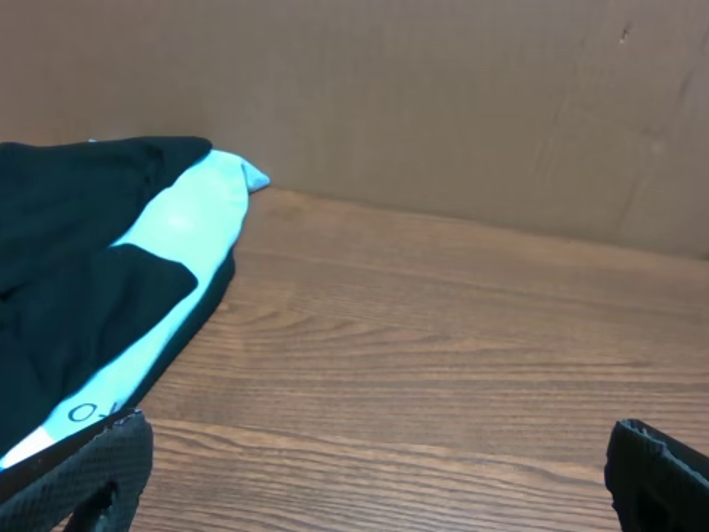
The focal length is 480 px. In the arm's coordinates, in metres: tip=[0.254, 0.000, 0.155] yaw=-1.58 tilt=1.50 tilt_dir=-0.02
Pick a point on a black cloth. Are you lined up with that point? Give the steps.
Black cloth: pixel (34, 302)
Spot straight below the gripper: below the picture
Offset right in the picture ≈ -0.193 m
Offset up in the picture ≈ 0.177 m
Picture right, in the arm's axes = (cos(yaw), sin(yaw)) = (cos(-1.58), sin(-1.58)) = (-0.009, -1.000)
Picture up, in the arm's axes = (-sin(yaw), cos(yaw)) = (1.000, -0.009)
Move = offset right × picture right + offset up × picture up = -0.193 × (-0.009, -1.000) + 0.177 × (1.000, -0.009) = (0.179, 0.191) m
Goal = tip + move = (0.254, 0.000) + (0.179, 0.191) = (0.433, 0.191) m
Length of the move = √(0.179² + 0.191²) = 0.262 m
Lined up (within 0.02 m)? 0.262 ≥ 0.02, so no
